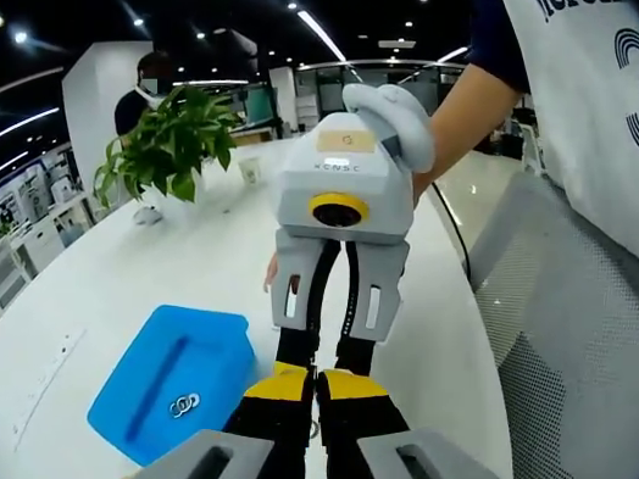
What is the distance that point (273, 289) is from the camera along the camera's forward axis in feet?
0.53

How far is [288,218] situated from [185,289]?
0.989 ft

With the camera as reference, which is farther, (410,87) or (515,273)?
(410,87)

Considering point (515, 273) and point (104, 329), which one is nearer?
point (515, 273)

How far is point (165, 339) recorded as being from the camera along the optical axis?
0.24 metres

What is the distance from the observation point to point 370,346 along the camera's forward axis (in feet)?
0.46

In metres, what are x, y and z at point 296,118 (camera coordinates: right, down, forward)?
(-0.534, -2.965, 5.806)

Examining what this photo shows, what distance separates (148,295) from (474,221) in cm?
247.4

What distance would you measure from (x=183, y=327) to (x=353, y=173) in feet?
0.86

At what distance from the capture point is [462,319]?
0.823 feet

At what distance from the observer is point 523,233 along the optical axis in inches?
9.59

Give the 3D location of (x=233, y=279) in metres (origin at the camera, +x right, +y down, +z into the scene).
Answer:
(-0.129, 0.059, 0.367)

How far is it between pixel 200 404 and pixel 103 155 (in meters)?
3.44

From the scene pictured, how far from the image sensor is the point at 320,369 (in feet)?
0.74

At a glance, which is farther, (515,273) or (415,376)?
(515,273)

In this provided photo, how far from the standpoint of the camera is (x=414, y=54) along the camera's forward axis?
4451 mm

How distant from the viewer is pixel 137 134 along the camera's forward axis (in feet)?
1.52
